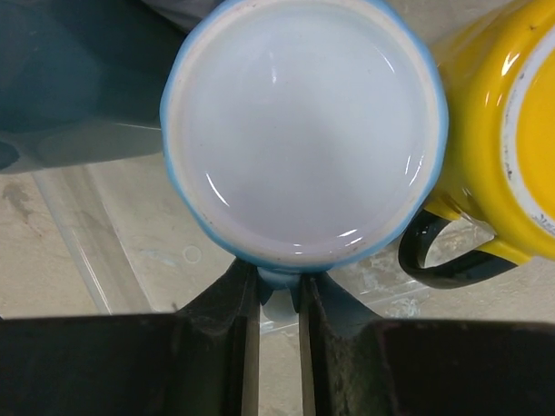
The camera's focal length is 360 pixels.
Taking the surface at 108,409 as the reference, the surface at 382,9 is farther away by 0.061 metres.
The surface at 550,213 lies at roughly 0.094 metres from the camera.
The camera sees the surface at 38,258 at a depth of 0.221 metres.
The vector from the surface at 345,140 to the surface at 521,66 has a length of 0.045 metres.
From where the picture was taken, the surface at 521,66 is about 0.085 metres away.
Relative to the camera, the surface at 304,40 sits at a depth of 0.093 metres.
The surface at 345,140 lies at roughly 0.097 metres from the camera.
